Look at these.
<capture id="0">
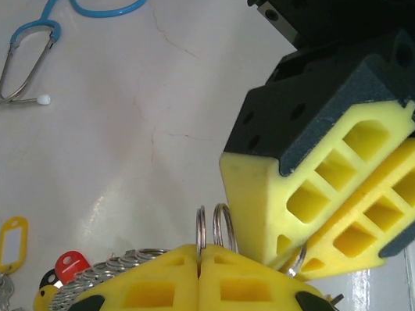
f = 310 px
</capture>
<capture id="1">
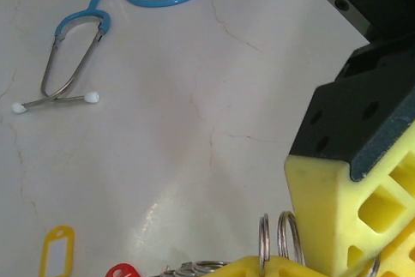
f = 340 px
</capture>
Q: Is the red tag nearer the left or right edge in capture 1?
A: left
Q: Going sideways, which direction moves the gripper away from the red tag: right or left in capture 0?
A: right
